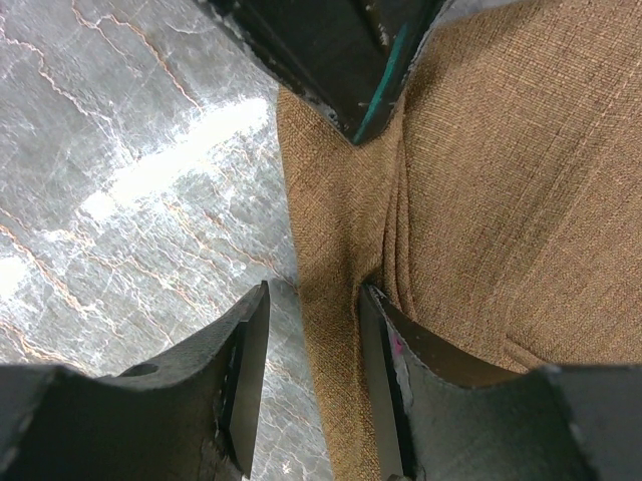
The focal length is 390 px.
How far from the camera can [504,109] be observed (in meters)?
0.139

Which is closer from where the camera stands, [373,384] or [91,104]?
[373,384]

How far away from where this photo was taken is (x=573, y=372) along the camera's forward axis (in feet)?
0.111

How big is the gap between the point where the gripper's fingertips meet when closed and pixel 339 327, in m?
0.016

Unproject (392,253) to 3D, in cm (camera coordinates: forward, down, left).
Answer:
(14.6, 0.4, -2.7)

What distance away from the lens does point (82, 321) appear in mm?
161

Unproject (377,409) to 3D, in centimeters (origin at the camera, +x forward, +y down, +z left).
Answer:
(11.2, 4.8, -1.7)

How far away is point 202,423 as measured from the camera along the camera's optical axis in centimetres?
6.5

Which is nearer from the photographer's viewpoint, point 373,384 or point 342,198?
point 373,384

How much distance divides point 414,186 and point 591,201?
0.220 feet

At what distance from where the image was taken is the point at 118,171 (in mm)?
152

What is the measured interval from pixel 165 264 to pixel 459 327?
11.9 centimetres

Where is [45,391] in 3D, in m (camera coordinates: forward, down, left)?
(0.033, 0.013, 0.024)

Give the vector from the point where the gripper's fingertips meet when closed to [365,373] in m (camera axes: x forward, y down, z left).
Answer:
(0.006, 0.031, -0.020)

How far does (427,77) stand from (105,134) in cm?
12.2

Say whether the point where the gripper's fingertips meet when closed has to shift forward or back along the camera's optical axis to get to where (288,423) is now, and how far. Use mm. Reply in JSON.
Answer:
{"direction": "forward", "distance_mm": 19}

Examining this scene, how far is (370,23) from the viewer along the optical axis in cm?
8.7

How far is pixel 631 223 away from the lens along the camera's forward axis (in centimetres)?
14.9

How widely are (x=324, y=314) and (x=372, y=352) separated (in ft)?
0.114

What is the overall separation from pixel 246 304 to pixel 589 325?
0.448 ft

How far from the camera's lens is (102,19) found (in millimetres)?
143

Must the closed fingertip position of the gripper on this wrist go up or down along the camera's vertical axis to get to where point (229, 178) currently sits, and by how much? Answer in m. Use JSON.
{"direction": "up", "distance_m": 0.045}

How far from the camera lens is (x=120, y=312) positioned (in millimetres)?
161

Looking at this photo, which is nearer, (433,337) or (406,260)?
(433,337)

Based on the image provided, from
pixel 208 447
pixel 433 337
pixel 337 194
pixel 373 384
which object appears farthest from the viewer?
pixel 337 194

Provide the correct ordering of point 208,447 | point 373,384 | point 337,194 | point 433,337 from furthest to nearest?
1. point 337,194
2. point 373,384
3. point 433,337
4. point 208,447

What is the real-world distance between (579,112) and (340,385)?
13.4 cm
